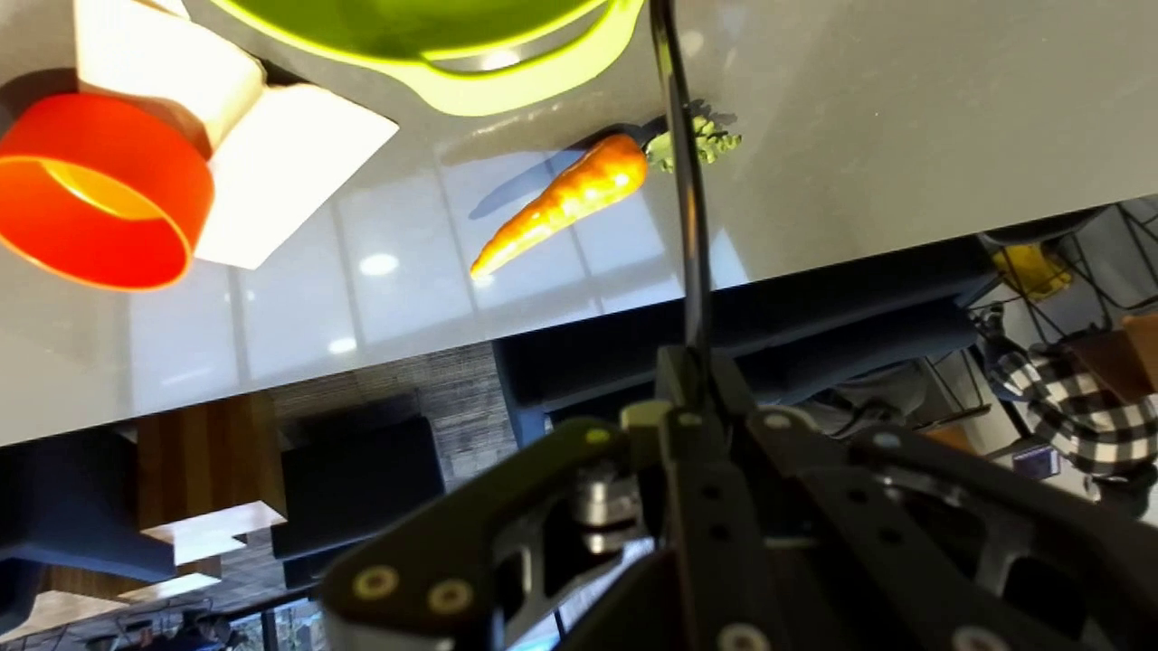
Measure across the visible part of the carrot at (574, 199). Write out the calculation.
Real size ~ 13.9 cm
Opposite edges: (474, 277), (640, 148)
Size in the image = sqrt((640 - 474)**2 + (277 - 148)**2) = 210 px
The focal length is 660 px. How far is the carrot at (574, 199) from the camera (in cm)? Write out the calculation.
Depth = focal length * real size / size in the image = 660 * 13.9 / 210 = 43.7 cm
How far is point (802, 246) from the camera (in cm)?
70.5
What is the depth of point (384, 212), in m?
0.447
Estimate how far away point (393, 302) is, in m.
0.552
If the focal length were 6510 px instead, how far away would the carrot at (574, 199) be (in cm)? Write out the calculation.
Depth = focal length * real size / size in the image = 6510 * 13.9 / 210 = 430.9 cm
